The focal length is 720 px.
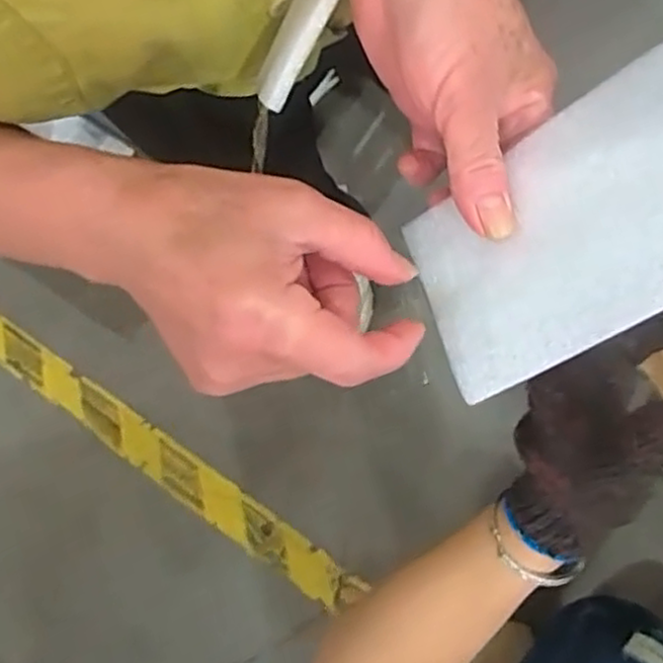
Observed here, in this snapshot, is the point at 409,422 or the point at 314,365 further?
the point at 409,422

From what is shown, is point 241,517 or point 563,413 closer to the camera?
point 563,413

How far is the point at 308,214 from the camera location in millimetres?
248

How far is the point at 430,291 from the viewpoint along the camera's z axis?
277 mm

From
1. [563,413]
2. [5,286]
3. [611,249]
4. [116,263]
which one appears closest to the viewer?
[611,249]

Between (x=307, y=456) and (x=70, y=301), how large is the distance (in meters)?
0.457

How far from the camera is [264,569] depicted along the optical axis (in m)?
1.124

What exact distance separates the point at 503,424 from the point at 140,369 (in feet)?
1.890

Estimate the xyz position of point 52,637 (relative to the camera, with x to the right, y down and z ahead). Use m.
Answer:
(-0.403, 0.447, 1.161)

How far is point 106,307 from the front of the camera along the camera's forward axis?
1227 millimetres

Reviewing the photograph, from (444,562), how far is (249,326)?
0.703ft

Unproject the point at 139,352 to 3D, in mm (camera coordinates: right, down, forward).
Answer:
(-299, 31, 1209)

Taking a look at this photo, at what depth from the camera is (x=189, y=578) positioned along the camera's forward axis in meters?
1.130

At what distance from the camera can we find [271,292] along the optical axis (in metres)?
0.230

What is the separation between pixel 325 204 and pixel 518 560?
21.2 cm

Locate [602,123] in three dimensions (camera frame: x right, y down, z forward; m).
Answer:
(0.093, -0.071, 0.234)

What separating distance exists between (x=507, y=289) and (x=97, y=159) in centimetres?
14.8

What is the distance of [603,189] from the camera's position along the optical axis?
0.759ft

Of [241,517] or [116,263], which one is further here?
[241,517]

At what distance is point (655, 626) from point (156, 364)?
2.657 ft

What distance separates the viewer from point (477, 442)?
1.066 meters

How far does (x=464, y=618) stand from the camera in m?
0.372

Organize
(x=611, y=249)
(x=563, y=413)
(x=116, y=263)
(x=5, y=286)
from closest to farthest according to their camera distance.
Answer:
(x=611, y=249) < (x=116, y=263) < (x=563, y=413) < (x=5, y=286)
